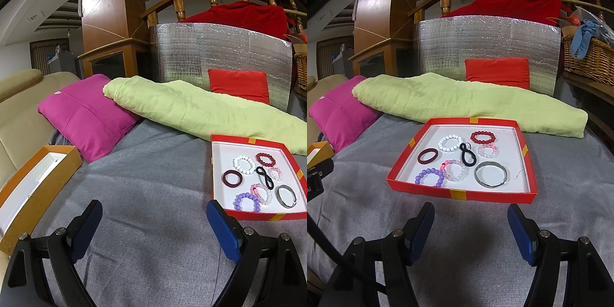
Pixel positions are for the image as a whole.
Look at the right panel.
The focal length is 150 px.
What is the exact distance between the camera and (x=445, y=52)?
82.8 cm

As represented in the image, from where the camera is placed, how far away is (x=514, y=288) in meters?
0.112

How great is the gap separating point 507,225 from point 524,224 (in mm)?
128

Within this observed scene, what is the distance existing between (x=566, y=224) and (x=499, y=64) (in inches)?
35.29

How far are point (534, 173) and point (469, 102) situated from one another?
0.966ft

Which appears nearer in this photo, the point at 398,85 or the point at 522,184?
the point at 522,184

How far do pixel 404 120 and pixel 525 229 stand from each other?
0.517 metres

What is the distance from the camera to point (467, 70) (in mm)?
848

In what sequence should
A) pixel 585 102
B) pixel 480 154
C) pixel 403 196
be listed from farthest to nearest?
pixel 585 102
pixel 480 154
pixel 403 196

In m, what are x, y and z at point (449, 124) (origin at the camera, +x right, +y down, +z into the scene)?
(-0.035, -0.090, 0.440)

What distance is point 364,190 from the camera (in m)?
0.253

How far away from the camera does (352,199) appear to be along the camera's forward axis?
0.232 metres

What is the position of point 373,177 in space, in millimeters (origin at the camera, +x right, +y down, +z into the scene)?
(-196, 50, 282)

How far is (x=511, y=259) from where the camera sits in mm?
145

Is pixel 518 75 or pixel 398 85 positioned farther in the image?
pixel 518 75

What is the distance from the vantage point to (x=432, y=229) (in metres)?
0.189

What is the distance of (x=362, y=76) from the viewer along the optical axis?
58.8cm
